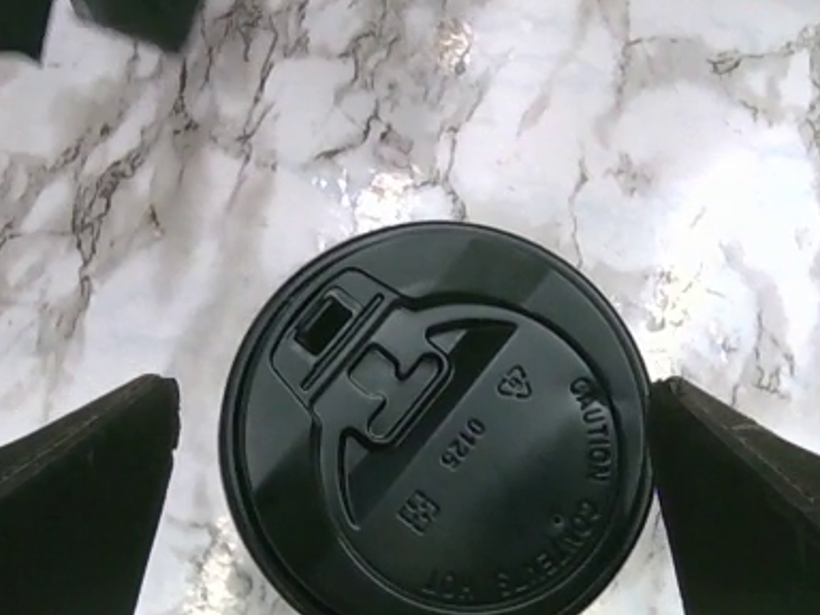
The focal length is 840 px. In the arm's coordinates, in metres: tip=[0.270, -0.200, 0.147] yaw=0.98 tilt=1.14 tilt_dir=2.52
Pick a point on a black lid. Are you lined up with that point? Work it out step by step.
Black lid: at (436, 466)
Going straight down, the gripper lands at: (408, 406)
Gap right in the picture ≈ 0.006 m
Gap up in the picture ≈ -0.012 m
Picture right, in the arm's axes = (cos(yaw), sin(yaw)) = (cos(0.98), sin(0.98)) = (0.557, 0.830)
Picture up, in the arm's axes = (-sin(yaw), cos(yaw)) = (-0.830, 0.557)
Move = gap right × picture right + gap up × picture up = 0.006 × (0.557, 0.830) + (-0.012) × (-0.830, 0.557) = (0.013, -0.002) m
Target = tip + move = (0.270, -0.200) + (0.013, -0.002) = (0.283, -0.202) m
Length of the move = √(0.013² + (-0.002)²) = 0.013 m
Lined up (within 0.02 m)? 0.013 < 0.02, so yes
